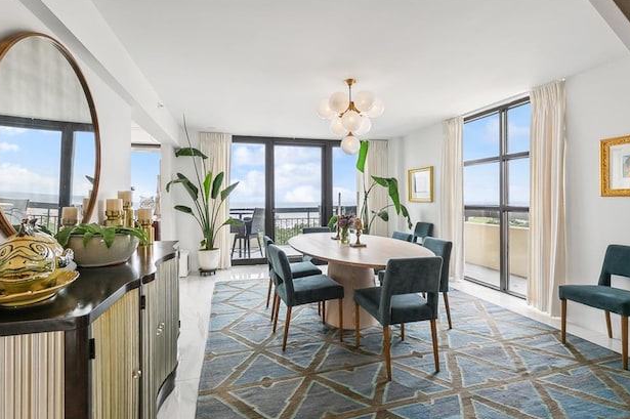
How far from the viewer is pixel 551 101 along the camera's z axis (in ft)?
11.5

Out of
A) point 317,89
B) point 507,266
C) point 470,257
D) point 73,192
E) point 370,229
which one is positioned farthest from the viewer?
point 370,229

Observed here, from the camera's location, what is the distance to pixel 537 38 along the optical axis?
2.54m

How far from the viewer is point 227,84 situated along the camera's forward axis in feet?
11.4

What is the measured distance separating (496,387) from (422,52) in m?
2.63

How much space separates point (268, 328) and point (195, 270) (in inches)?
120

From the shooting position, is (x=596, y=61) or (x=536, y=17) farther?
(x=596, y=61)

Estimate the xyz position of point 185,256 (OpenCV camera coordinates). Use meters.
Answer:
(-2.19, 0.80, 5.39)

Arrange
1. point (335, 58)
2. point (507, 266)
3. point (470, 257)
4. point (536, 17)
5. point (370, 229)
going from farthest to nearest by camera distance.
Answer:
point (370, 229) → point (470, 257) → point (507, 266) → point (335, 58) → point (536, 17)

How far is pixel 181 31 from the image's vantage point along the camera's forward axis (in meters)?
2.36

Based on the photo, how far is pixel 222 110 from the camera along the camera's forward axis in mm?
4435

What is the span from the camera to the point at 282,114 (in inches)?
184

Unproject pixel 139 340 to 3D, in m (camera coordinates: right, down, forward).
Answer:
(-0.82, 0.61, 1.48)

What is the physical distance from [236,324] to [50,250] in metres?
2.49

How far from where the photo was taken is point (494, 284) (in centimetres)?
470

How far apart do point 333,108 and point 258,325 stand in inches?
90.7

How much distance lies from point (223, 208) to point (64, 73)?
4.15 meters

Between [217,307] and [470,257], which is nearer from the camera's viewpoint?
[217,307]

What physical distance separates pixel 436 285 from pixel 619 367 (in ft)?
4.94

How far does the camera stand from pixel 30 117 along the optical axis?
1416 mm

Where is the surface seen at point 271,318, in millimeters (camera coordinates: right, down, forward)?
(-466, 1176, 3446)

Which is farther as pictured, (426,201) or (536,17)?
(426,201)

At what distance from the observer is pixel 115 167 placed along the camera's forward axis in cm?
247
